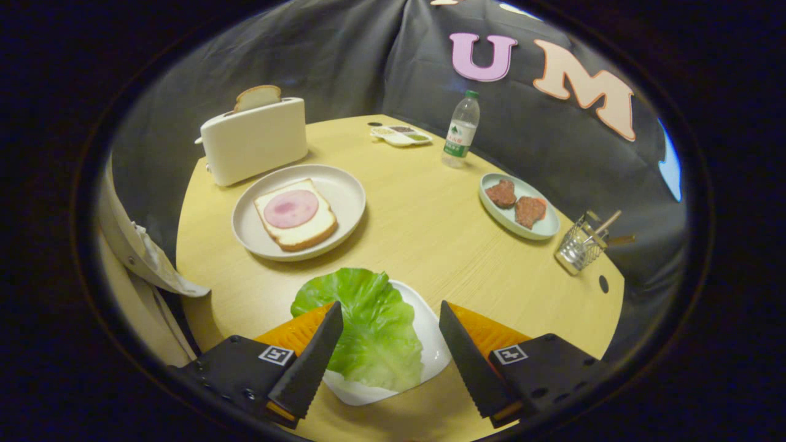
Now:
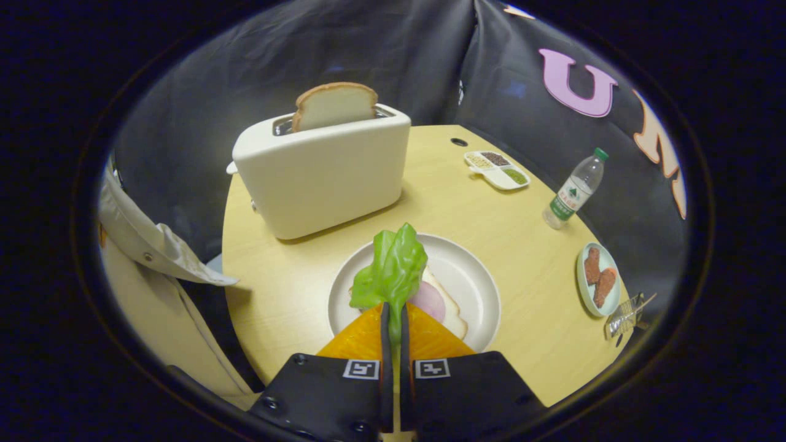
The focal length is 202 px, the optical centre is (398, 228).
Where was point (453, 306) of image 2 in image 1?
[325, 203]
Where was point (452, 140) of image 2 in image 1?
[369, 123]
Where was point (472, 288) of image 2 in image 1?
[348, 197]
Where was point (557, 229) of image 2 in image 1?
[458, 168]
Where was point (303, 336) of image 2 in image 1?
[224, 242]
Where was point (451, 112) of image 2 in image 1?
[378, 107]
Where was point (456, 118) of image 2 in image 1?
[381, 110]
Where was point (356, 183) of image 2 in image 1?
[270, 142]
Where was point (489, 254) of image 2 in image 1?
[374, 182]
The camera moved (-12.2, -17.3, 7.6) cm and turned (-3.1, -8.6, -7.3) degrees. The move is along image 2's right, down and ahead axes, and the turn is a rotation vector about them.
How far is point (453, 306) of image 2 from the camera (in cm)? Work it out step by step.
In image 1: (325, 203)
Lens distortion: too large to triangulate
Depth by eye ≈ 21.4 cm
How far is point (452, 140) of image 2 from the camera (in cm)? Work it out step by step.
In image 1: (369, 123)
Lens distortion: too large to triangulate
Depth by eye ≈ 56.0 cm
